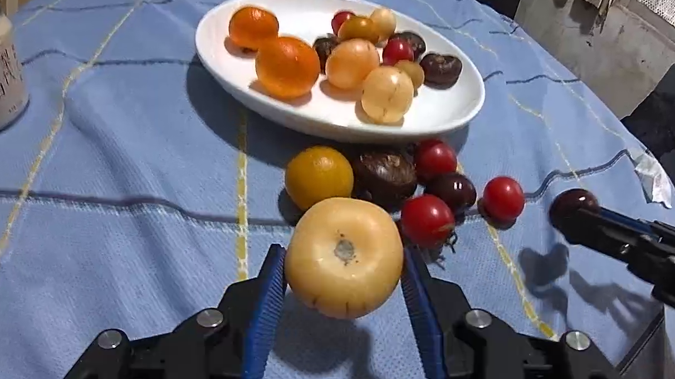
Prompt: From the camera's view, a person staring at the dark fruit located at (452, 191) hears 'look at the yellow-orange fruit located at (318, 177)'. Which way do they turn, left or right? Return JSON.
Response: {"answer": "left"}

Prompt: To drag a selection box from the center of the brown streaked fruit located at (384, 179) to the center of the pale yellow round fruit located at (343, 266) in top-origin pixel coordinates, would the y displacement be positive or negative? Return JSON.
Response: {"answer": "positive"}

